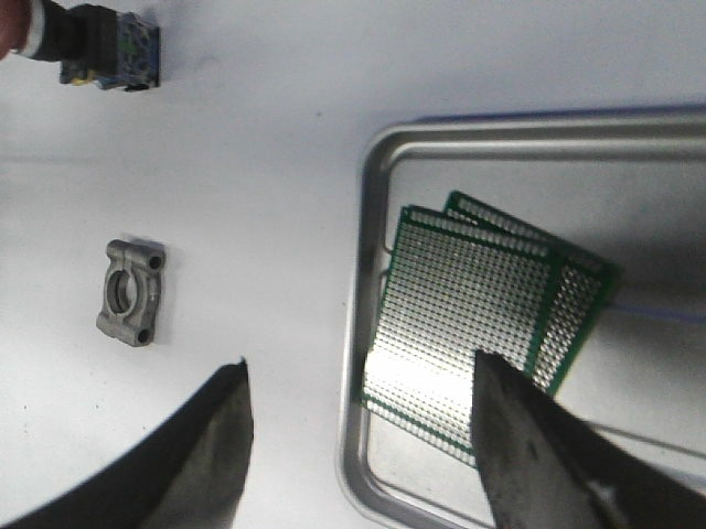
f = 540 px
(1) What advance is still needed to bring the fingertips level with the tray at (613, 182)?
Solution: approx. 63 millimeters
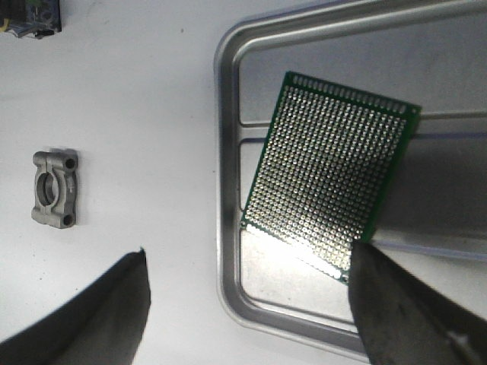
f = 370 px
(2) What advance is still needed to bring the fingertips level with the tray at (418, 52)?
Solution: approx. 54 millimeters
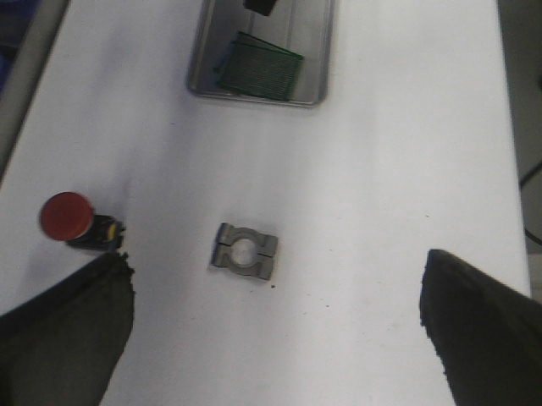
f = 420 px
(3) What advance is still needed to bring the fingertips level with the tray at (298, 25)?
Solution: approx. 405 millimeters
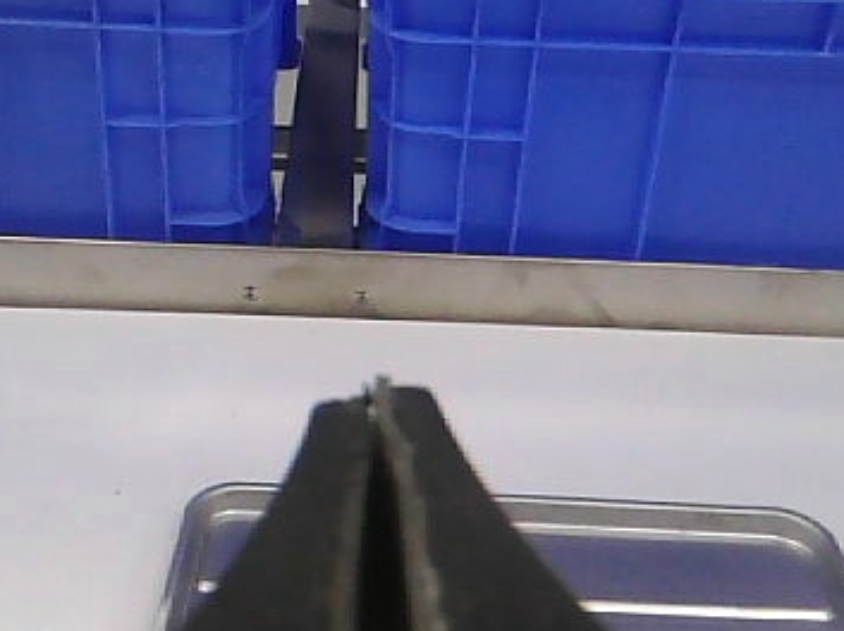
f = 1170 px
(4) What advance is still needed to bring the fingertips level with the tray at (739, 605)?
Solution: approx. 224 millimeters
